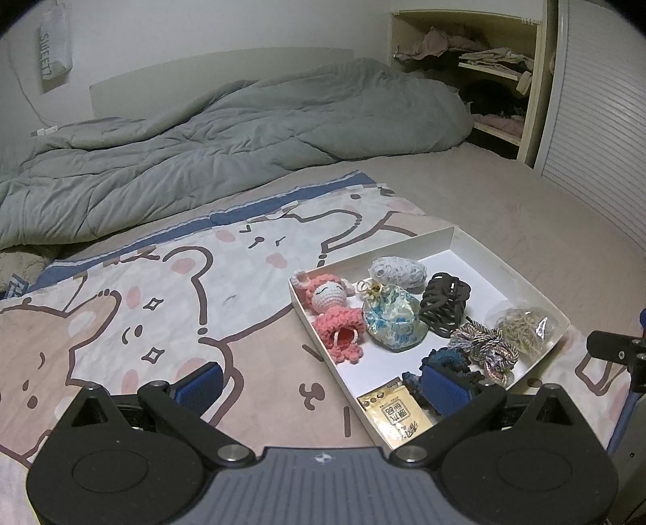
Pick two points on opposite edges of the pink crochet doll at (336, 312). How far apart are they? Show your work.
Actual size ≈ 12.1 cm
Endpoints: (318, 276), (359, 359)
Size in pixels = √((359 - 318)² + (359 - 276)²) = 93 px
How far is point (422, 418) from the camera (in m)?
0.272
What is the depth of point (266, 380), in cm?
34.6
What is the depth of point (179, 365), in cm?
35.3
